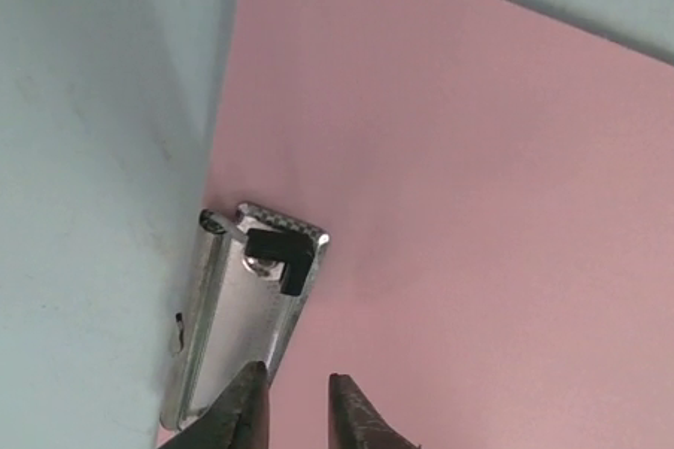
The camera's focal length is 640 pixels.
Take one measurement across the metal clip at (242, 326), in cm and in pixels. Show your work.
Physical size ≈ 3.1 cm
Edge pixels: (183, 307), (288, 342)
Apparent size = √((288 − 183)² + (342 − 307)²) = 111 px
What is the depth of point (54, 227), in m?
0.175
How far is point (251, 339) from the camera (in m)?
0.174
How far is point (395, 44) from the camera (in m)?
0.115
